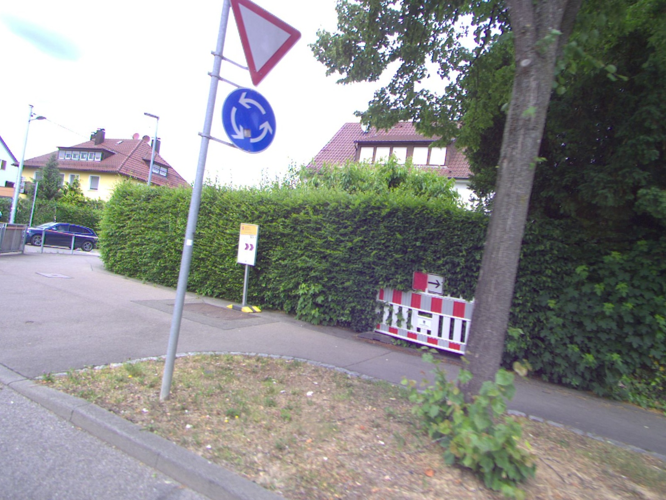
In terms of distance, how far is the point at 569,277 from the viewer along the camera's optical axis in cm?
605

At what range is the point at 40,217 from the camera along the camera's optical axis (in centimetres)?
2896

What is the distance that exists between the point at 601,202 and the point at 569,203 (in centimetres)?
99

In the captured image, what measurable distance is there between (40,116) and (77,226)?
7977 millimetres

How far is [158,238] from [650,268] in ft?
34.3

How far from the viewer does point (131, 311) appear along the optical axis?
7422mm

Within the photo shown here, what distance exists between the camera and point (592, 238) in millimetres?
6050

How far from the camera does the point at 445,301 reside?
6914mm

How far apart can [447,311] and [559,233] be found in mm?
2095

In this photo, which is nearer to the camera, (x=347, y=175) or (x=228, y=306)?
(x=228, y=306)

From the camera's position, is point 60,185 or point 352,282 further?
point 60,185

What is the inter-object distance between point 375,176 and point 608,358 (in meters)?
6.74

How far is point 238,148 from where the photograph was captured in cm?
393

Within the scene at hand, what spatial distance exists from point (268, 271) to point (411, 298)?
3.40 meters

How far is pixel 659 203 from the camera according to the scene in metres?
4.61

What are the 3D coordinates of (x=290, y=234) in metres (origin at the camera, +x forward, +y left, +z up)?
(8.72, 0.89, 0.31)

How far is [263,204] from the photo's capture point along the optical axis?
30.9 ft

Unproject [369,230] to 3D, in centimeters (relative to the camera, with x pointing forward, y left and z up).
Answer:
(784, -69, 36)

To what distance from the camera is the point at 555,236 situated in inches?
245

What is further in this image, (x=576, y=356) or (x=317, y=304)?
(x=317, y=304)

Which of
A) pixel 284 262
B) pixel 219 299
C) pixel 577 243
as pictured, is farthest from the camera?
pixel 219 299

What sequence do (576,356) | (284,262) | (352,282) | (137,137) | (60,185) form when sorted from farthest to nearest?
(137,137)
(60,185)
(284,262)
(352,282)
(576,356)

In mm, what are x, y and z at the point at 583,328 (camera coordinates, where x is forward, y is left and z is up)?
(5924, -3709, -1121)
